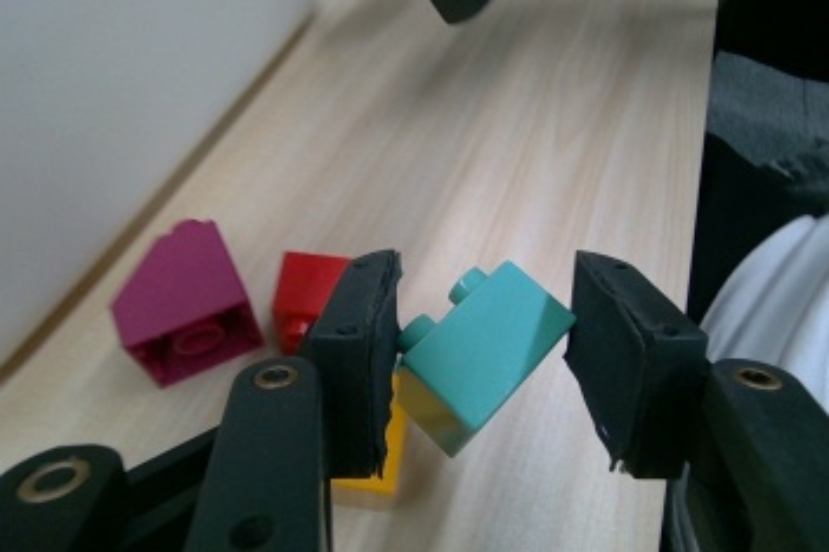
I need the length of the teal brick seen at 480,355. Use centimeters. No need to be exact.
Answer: approx. 3 centimeters
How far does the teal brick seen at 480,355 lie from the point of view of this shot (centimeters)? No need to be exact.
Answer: approx. 8 centimeters
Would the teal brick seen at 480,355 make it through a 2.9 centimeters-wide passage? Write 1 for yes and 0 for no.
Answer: 1
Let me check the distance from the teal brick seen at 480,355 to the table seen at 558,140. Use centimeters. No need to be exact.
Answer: approx. 17 centimeters
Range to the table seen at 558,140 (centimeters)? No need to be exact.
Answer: approx. 23 centimeters
